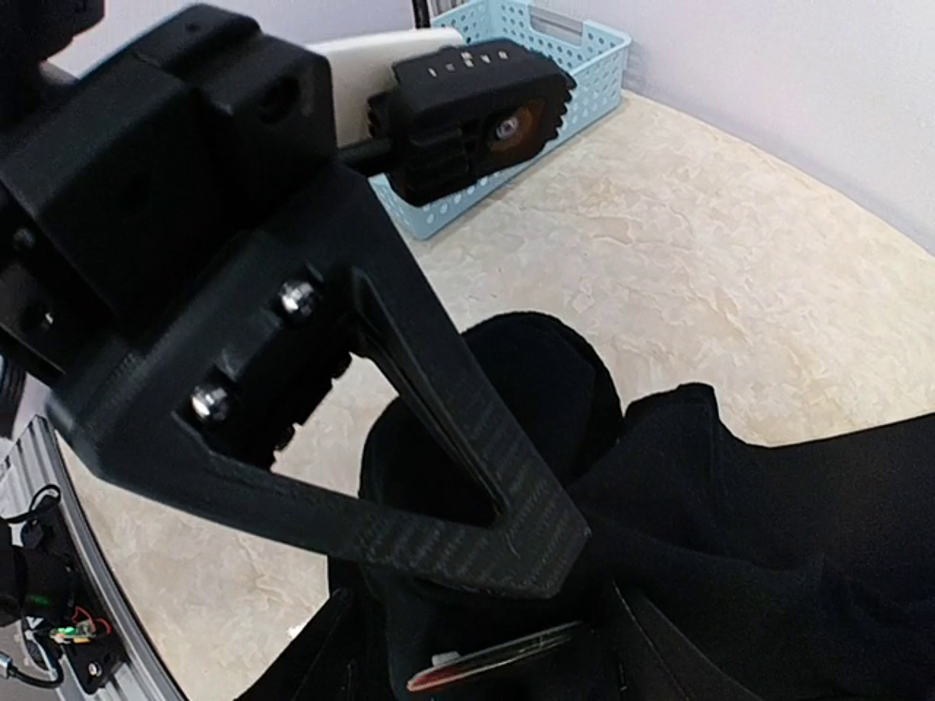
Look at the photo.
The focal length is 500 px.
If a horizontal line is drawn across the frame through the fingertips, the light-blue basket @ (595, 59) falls above it.
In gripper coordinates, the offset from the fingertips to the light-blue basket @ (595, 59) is 11.3 cm right, 16.5 cm up and 39.8 cm forward.
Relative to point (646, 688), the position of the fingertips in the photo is higher.
